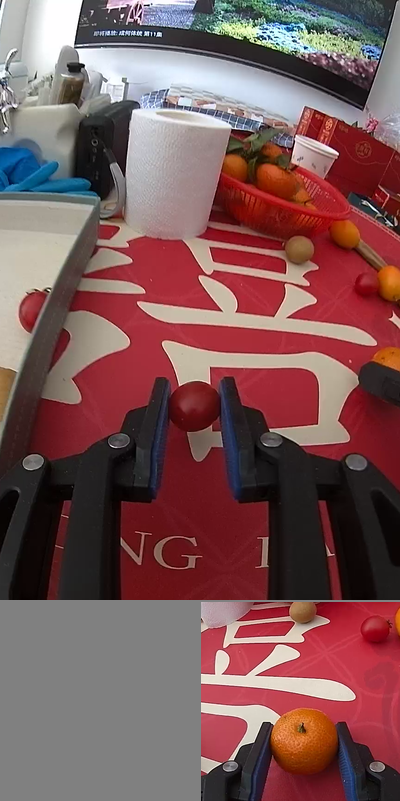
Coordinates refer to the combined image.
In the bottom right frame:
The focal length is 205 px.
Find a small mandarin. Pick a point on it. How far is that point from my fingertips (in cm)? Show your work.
Where the fingertips would meet: at (306, 731), depth ≈ 12.9 cm
Small mandarin: at (303, 740), depth ≈ 9.3 cm
Ahead = object depth - fingertip depth = 9.3 - 12.9 = -3.6 cm
Right of the fingertips ≈ -0.1 cm
Down from the fingertips ≈ -0.6 cm
Distance = √(ahead² + right² + down²) = √((-3.6)² + (-0.1)² + (-0.6)²) = 3.7 cm
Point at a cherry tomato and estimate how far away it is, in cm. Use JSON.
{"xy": [375, 629], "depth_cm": 15.7}
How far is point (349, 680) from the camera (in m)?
0.15
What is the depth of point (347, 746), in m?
0.09
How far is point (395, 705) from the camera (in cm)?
13.0
